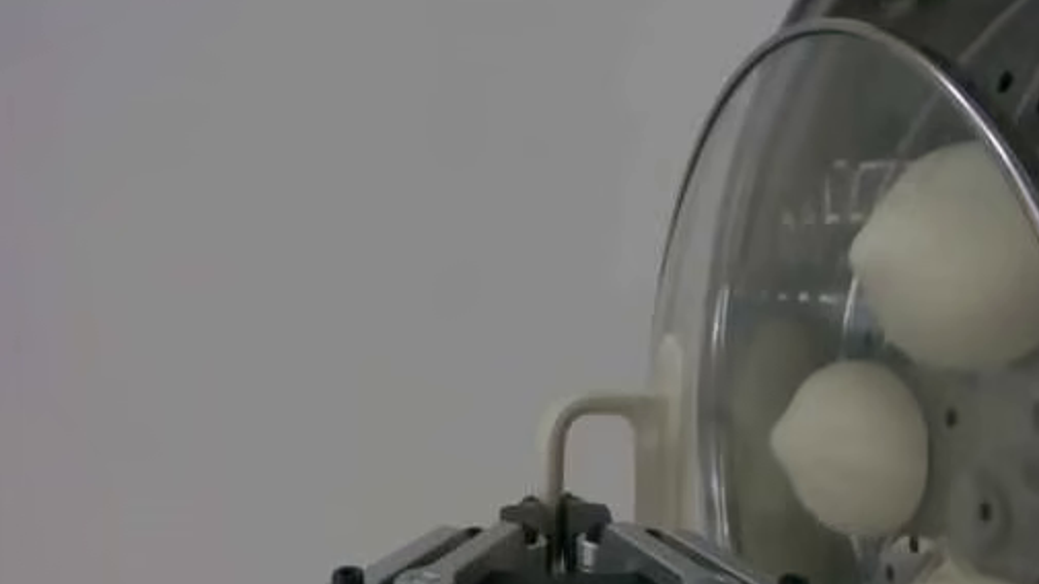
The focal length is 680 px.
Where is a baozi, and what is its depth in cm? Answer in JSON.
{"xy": [852, 443], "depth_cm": 26.9}
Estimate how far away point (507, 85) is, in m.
0.499
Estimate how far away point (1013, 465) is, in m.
0.221
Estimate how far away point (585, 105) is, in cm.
50.5
